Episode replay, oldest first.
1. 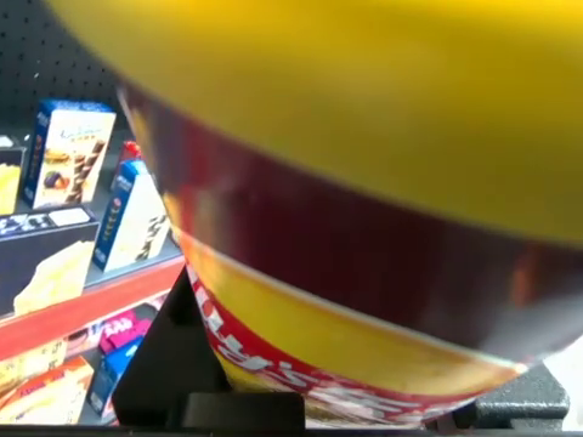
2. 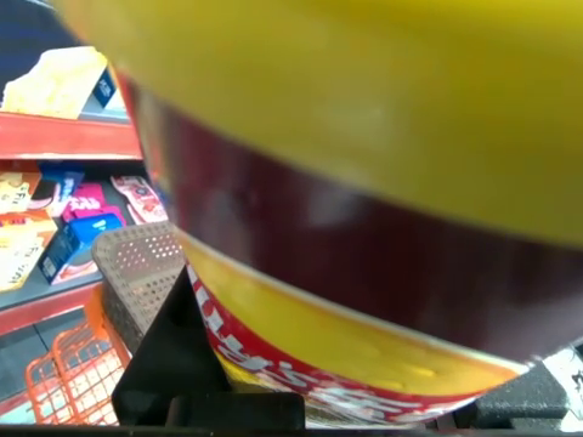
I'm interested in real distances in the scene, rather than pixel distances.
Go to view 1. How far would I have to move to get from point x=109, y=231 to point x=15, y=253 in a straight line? I get 4.7 inches.
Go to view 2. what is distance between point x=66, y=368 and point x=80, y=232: roughly 9.0 inches
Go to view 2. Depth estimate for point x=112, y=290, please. It's roughly 15.0 inches from the lens.
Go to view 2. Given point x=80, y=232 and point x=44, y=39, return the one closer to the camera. I'd say point x=44, y=39.
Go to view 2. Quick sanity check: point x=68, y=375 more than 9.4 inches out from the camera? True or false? True.
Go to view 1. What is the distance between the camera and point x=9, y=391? 21.3 inches from the camera.
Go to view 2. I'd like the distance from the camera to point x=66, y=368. Close to 19.6 inches.
